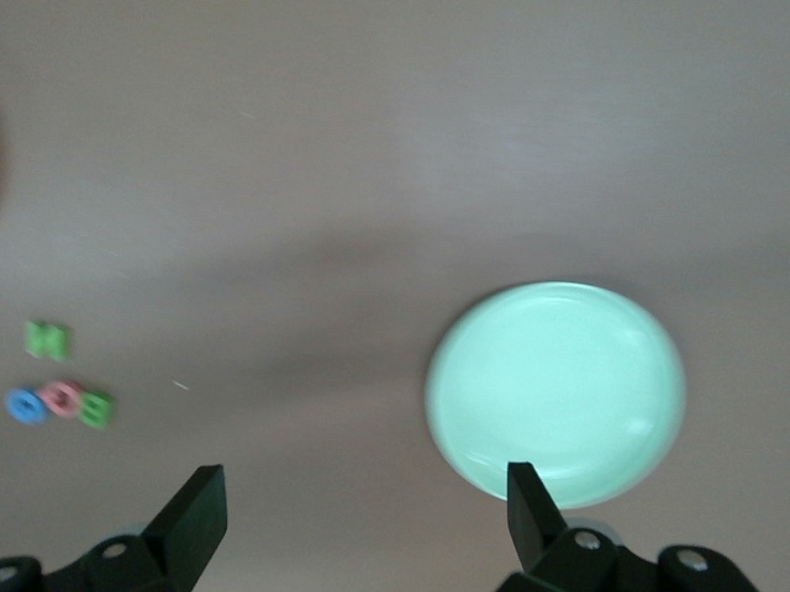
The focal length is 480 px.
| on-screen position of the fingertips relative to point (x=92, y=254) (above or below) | below |
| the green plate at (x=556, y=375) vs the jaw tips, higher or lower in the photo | higher |
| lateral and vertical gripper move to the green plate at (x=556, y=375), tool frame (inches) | right: 5.8, then down: 1.3 |
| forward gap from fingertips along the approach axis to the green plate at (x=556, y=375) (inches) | 9.3 |
